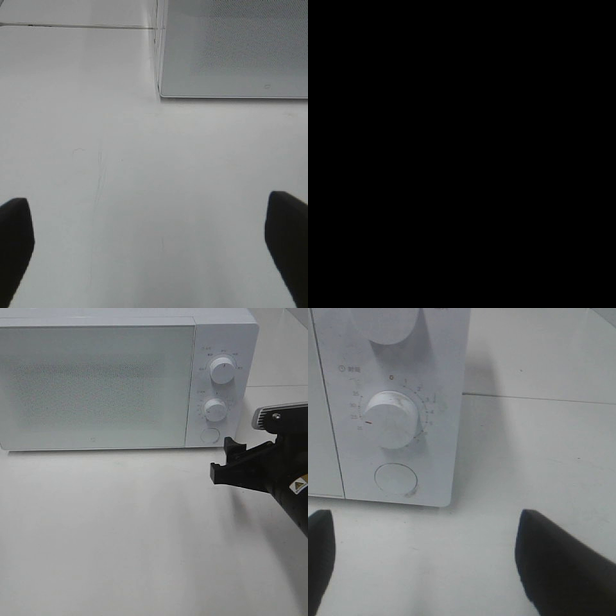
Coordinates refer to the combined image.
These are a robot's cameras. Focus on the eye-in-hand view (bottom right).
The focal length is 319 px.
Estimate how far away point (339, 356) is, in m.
0.206
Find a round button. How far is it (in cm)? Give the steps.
Location: (396, 479)
Opposite edges: (375, 479), (416, 479)
Size in pixels = 416 - 375 = 41 px
True size ≈ 3.5 cm
Depth = focal length · true size / size in pixels = 319 · 3.5 / 41 = 27.2 cm
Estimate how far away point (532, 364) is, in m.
0.609
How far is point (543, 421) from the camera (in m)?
0.446
